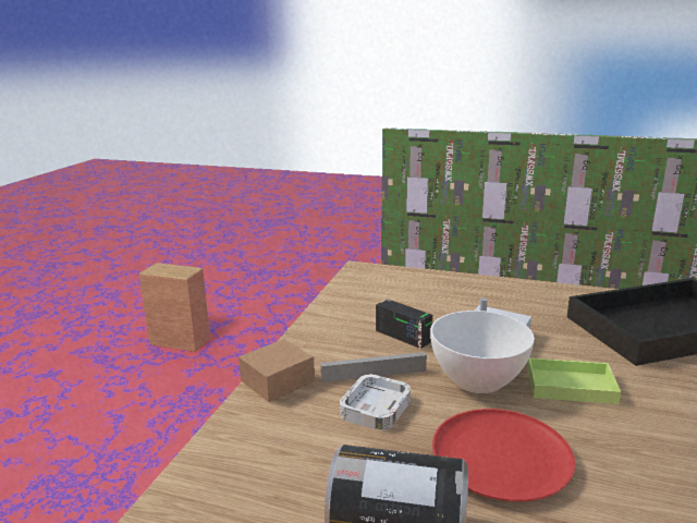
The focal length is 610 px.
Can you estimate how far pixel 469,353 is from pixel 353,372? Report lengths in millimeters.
151 mm.
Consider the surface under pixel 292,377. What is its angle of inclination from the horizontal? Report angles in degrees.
90°.
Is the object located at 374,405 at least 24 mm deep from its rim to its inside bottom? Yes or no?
No.
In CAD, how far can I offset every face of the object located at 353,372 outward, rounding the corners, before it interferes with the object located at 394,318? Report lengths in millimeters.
46 mm.
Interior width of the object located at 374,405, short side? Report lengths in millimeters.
52 mm.
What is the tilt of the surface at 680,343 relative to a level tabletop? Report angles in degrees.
90°.
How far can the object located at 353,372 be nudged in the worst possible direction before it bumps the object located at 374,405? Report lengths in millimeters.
19 mm.
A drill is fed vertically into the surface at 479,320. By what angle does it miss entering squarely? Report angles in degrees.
80°.
